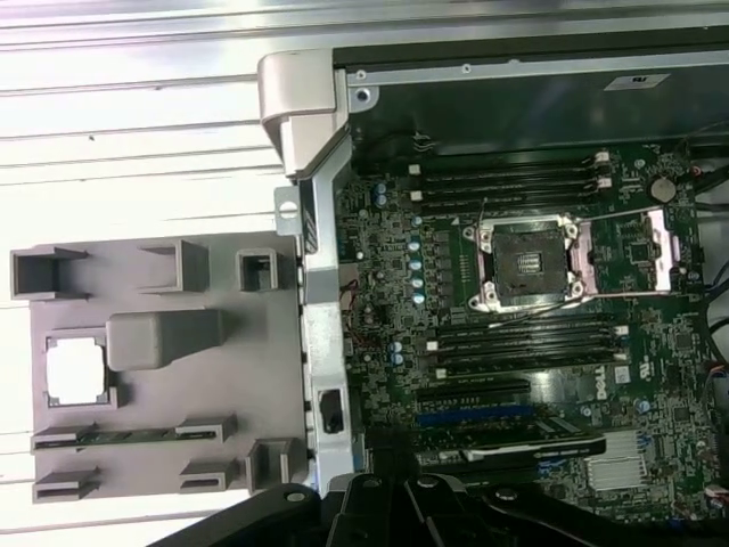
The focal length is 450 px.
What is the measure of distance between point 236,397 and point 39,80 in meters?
0.314

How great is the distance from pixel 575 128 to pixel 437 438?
243mm

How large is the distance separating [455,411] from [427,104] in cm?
23.0

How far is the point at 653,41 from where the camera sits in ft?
0.705

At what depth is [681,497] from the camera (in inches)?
14.08

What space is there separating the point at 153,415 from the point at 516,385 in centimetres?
29.3

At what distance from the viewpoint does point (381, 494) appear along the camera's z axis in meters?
0.110

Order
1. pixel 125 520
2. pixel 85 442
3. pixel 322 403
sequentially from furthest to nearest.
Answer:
1. pixel 125 520
2. pixel 85 442
3. pixel 322 403

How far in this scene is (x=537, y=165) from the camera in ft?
1.190

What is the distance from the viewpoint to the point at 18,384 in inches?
14.49

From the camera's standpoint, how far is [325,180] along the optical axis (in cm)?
22.5

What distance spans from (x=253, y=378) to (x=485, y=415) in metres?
0.186

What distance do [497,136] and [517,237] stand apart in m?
0.081

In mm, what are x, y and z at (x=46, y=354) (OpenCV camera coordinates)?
(-255, 60, 359)

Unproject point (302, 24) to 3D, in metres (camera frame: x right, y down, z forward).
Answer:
(-0.052, -0.219, 0.384)

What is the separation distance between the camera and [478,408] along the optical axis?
1.169ft

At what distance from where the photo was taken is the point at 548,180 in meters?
0.362

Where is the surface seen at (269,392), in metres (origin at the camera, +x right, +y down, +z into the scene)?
(-0.076, 0.091, 0.366)

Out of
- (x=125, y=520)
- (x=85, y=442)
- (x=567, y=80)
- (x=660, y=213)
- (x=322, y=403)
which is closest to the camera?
(x=322, y=403)

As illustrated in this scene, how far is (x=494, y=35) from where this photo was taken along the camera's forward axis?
15.38 inches

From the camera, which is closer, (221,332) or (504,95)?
(504,95)

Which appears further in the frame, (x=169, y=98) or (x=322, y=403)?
(x=169, y=98)

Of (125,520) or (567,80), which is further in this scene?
(125,520)
